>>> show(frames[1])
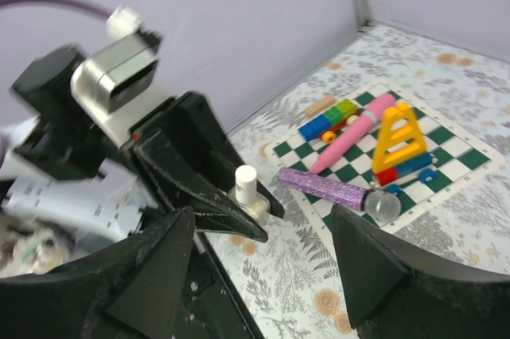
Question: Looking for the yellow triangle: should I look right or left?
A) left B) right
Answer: B)

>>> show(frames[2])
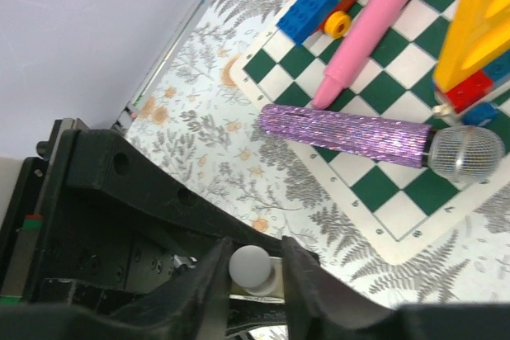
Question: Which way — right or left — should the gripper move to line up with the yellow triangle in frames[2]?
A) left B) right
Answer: B)

